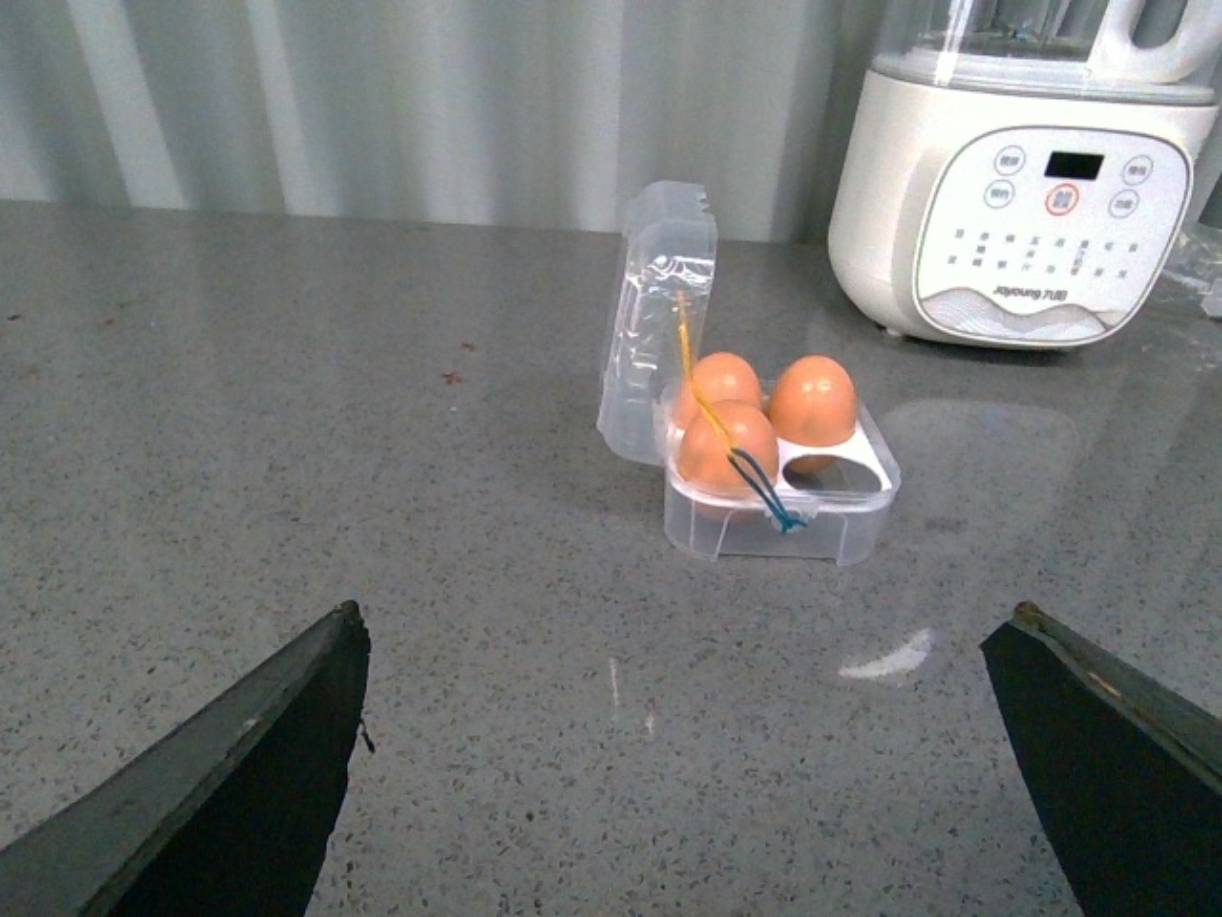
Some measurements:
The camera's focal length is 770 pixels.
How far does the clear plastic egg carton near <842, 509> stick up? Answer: 1.5 inches
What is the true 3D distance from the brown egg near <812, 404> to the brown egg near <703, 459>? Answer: 2.5 inches
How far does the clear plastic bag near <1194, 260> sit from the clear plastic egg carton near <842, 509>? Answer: 22.8 inches
